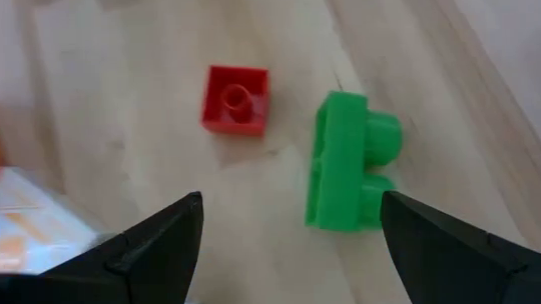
Input: Please determine how far apart the red brick near 236,100 and the green brick near 348,174 are. I need it in metres.
Output: Roughly 0.067 m.
Input: How much farther from the viewer is the red brick near 236,100 than the green brick near 348,174 in metres?
Output: Roughly 0.026 m.
Input: Between the spot at pixel 402,90 and the spot at pixel 479,276, what's closest to the camera?
Output: The spot at pixel 479,276.
